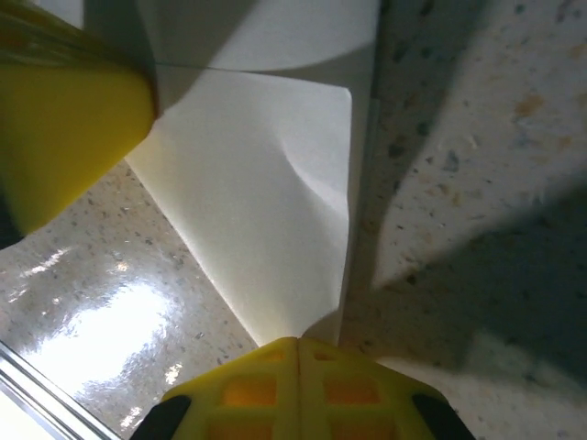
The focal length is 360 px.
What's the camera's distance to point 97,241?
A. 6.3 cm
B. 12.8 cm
B
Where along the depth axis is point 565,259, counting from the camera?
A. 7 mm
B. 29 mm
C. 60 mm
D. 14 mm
C
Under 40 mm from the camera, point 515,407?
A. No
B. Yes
A
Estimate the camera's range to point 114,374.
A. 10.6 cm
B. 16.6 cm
B
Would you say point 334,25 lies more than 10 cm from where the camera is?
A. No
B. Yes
A
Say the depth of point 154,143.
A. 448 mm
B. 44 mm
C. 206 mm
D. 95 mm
D
